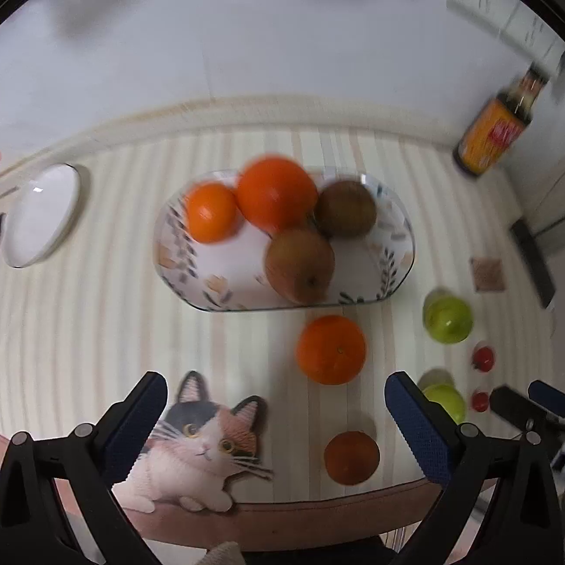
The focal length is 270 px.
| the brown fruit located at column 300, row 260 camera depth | 206 mm |
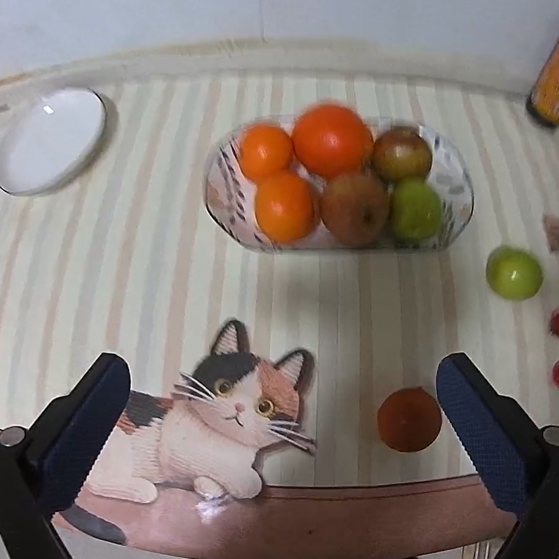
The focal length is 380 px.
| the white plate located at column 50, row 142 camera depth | 427 mm |
